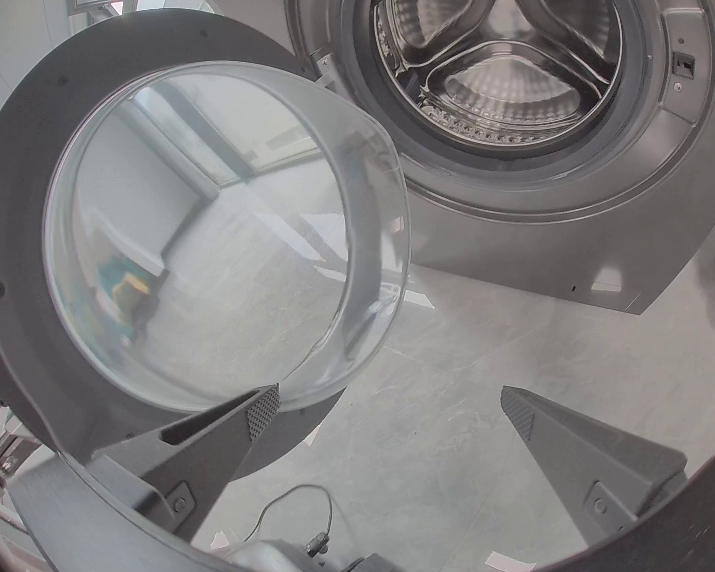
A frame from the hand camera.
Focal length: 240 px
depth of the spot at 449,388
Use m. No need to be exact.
I'd say 0.47 m.
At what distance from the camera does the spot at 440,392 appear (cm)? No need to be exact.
That's 47 cm.
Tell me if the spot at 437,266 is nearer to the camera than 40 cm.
No.
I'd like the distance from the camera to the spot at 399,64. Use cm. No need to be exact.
Its depth is about 40 cm.
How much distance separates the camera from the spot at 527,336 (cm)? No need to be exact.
Estimated at 42 cm.
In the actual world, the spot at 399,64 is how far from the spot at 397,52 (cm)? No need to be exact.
3 cm or so.
